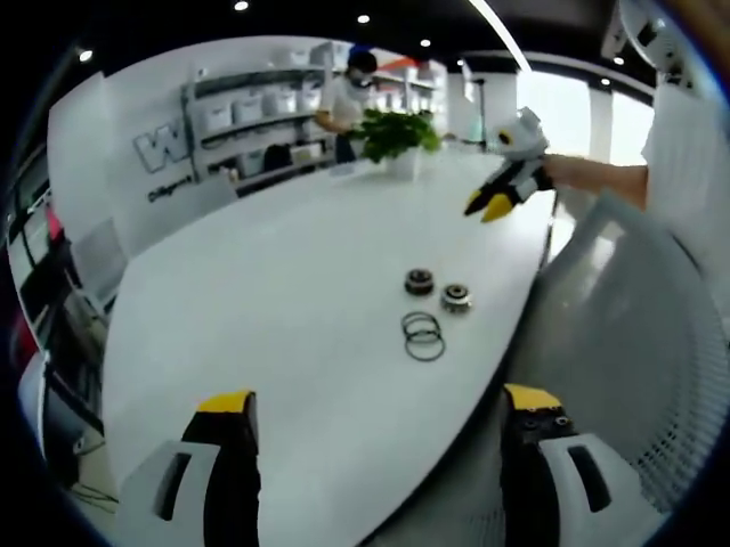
(1) How do the point at (x=400, y=282) and the point at (x=351, y=174) compare, which is closer to the camera?
Solution: The point at (x=400, y=282) is closer.
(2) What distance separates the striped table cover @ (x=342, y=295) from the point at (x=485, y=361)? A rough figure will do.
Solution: This photo doesn't show any striped table cover.
(3) Point to a leafy plant.
Solution: (x=394, y=130)
(4) How far back from the lens is the point at (x=454, y=100)? A rough figure will do.
Solution: Close to 382 centimeters.
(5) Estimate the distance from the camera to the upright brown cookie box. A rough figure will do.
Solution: I can't spot any upright brown cookie box.
